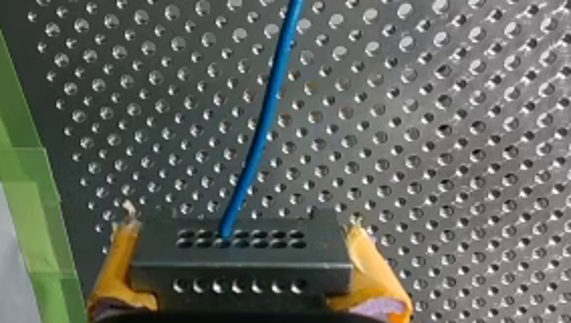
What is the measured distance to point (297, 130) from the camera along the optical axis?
0.407 m

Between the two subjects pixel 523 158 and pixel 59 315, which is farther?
pixel 59 315

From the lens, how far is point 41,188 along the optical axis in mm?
435

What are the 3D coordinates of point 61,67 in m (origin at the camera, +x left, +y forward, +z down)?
(0.148, 0.392, -0.062)

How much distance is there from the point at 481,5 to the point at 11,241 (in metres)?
0.373

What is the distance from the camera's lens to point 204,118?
1.329 feet

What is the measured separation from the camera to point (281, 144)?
1.350ft

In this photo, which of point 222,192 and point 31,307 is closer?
point 222,192

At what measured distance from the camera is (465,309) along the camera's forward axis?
46.7 cm

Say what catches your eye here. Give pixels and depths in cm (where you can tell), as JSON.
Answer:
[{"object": "table", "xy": [457, 152], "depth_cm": 40.9}, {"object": "cable", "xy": [269, 91]}, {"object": "dark connector", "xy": [237, 281]}]

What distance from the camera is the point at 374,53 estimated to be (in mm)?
383

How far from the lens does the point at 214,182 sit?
0.427m

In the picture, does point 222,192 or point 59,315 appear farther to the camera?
point 59,315

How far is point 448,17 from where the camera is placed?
1.215 feet

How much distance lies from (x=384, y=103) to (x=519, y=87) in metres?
0.081

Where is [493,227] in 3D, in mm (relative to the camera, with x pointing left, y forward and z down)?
(-142, 434, 45)

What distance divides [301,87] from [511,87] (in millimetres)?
128

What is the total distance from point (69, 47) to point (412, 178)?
0.801 ft
